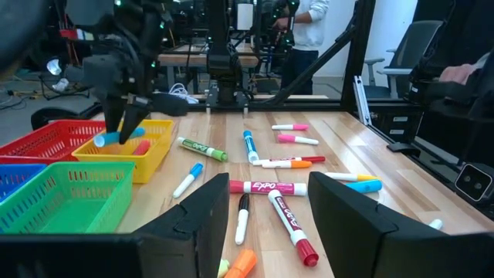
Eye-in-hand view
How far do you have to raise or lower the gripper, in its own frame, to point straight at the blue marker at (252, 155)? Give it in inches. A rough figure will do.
5 in down

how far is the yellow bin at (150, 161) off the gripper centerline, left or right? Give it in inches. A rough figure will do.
6 in to the left

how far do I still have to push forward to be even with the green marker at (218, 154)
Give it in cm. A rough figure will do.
Approx. 33 cm

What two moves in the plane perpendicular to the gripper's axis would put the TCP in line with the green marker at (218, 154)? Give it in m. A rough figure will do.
0.07 m to the left and 0.13 m down

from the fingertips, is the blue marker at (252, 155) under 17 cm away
No

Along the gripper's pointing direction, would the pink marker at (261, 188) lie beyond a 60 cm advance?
No

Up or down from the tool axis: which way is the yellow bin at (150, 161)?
Down

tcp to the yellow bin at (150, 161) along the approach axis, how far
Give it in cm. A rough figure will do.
Approx. 26 cm

